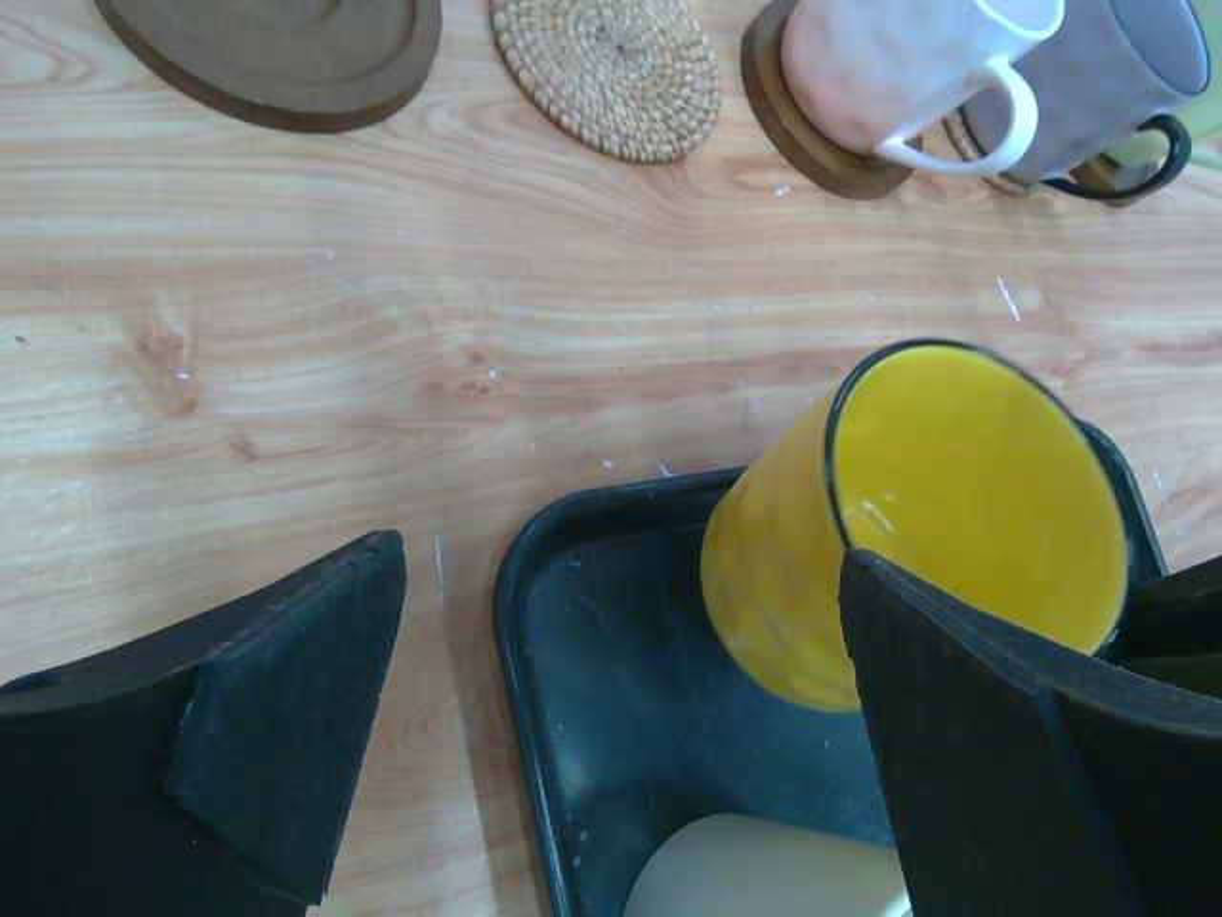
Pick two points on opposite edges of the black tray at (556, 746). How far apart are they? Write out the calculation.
Real size ~ 11.3 cm
Edge pixels: (626, 487), (708, 813)
Apparent size = sqrt((708 - 626)**2 + (813 - 487)**2) = 336 px
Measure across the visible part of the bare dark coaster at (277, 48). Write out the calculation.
Real size ~ 8.8 cm
Edge pixels: (147, 66), (430, 66)
Apparent size = 430 - 147 = 283 px
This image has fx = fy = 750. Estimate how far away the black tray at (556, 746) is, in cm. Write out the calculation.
Depth = focal length * real size / apparent size = 750 * 11.3 / 336 = 25.2 cm
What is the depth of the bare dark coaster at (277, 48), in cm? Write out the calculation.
Depth = focal length * real size / apparent size = 750 * 8.8 / 283 = 23.3 cm
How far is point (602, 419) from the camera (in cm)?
27.0
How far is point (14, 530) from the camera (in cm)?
18.3
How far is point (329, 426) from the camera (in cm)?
22.5
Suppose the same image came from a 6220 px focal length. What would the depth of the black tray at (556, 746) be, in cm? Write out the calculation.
Depth = focal length * real size / apparent size = 6220 * 11.3 / 336 = 209.2 cm
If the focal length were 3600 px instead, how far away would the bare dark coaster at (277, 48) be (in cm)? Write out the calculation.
Depth = focal length * real size / apparent size = 3600 * 8.8 / 283 = 111.9 cm
